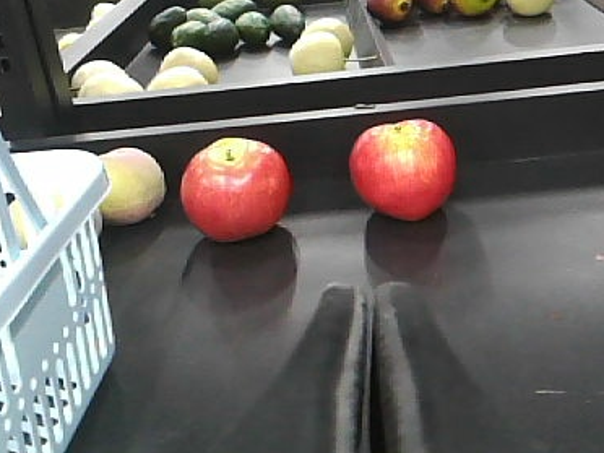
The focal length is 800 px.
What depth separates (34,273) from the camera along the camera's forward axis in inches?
17.68

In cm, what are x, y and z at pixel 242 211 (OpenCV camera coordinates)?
(-5.2, -1.3, 71.3)

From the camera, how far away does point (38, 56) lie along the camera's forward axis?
2.875 ft

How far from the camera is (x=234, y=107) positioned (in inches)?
36.85

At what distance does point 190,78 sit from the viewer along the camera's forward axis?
997 millimetres

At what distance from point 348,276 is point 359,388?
1.914 feet

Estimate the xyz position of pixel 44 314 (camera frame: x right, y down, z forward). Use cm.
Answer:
(-14.6, 4.9, 48.3)

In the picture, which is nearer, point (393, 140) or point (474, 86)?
point (393, 140)

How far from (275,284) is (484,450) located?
606 millimetres

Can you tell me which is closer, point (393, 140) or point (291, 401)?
point (291, 401)

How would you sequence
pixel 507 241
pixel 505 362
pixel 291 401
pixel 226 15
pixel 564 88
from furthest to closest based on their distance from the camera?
pixel 226 15, pixel 564 88, pixel 507 241, pixel 505 362, pixel 291 401

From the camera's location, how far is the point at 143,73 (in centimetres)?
125.4

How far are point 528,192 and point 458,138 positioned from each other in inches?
3.96

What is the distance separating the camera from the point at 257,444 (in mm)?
78

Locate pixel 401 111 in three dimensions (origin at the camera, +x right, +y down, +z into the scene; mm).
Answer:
(101, -117, 807)

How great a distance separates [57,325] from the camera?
50.3cm

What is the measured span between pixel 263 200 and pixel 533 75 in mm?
376

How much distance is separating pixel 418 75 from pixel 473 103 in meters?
0.122

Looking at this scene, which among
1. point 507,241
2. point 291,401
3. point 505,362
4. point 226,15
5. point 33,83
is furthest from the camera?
point 226,15

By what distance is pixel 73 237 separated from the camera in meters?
0.522

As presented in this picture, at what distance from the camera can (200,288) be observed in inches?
27.24

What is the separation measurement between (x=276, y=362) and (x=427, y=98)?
1.440 ft

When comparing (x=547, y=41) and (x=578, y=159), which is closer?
(x=578, y=159)
